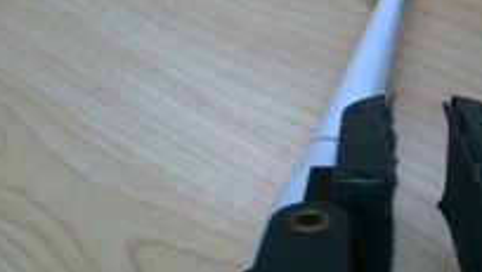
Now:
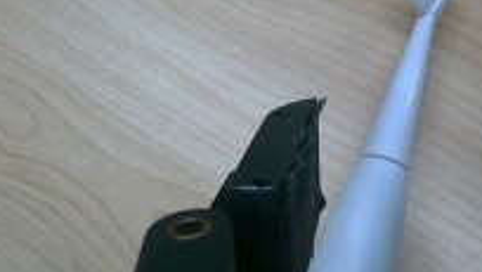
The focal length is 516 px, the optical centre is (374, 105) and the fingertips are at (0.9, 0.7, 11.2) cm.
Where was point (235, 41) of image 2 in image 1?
[230, 39]
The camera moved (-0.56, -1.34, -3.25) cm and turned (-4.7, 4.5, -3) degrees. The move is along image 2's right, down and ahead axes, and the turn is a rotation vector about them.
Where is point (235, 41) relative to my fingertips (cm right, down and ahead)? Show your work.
In image 1: (230, 39)
Lens distortion: small
Corrected for the turn = (230, 39) rotated by (4.7, -4.5, 3) degrees = (188, -16)
Parallax in y = -16 - 41 = -57 px
Pixels from centre = -16 - 105 = -121 px
Depth = (focal length × move down - pixels from centre × move ahead) / parallax = (516 × (-1.34) - (-121) × (-3.25)) / (-57) = (-691.44 - 393.25) / (-57) = -1084.69 / (-57) = 19.0 cm
Right of the camera = (x - centre x) × depth / focal length = (235 - 374) × 19.0 / 516 = -5.1 cm
Down from the camera = (y - centre y) × depth / focal length = (41 - 105) × 19.0 / 516 = -2.4 cm
From the fingertips = (right, down, depth) - fingertips = (-5.1, -2.4, 19.0) - (0.9, 0.7, 11.2) = (-6.0, -3.1, 7.8) cm
Would the fingertips close on that exact spot? no
